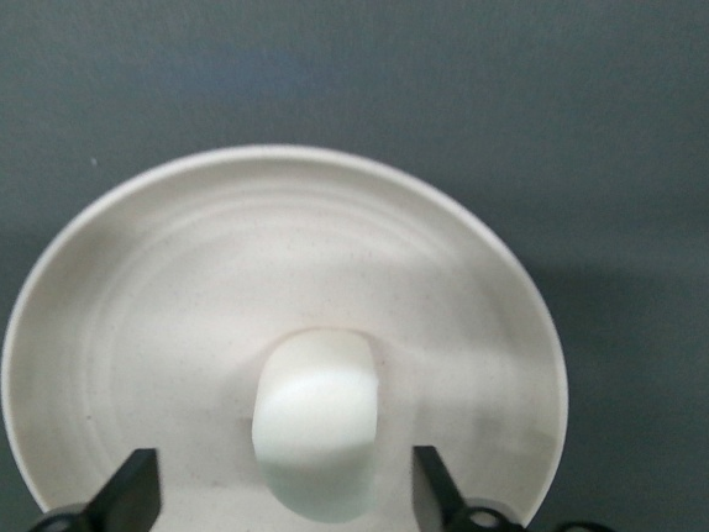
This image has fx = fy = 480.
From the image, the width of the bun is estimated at 4.1 centimetres.
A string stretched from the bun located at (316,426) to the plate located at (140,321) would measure 7.9 centimetres.
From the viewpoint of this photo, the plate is 17.9 centimetres away.
